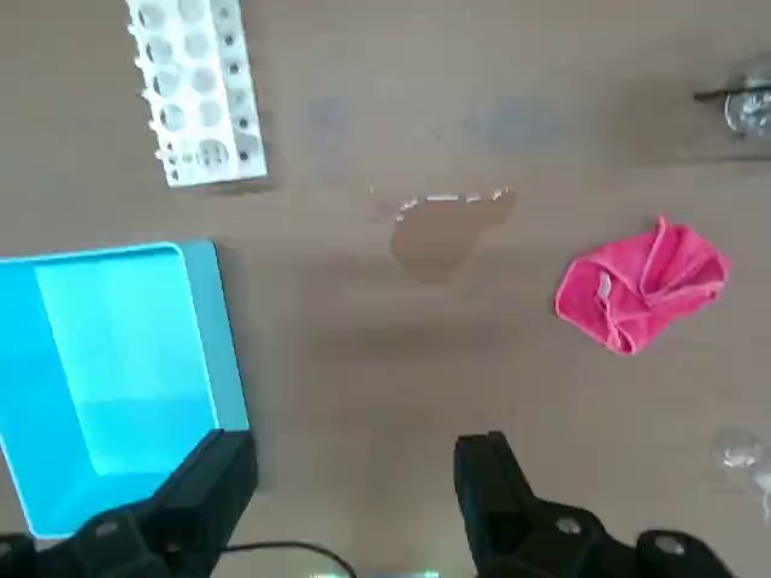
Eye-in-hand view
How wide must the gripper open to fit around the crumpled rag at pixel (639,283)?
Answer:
Somewhere near 12.0 cm.
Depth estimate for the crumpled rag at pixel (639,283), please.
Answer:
Estimated at 52.9 cm.
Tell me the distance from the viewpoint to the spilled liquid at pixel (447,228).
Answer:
It's about 53.3 cm away.
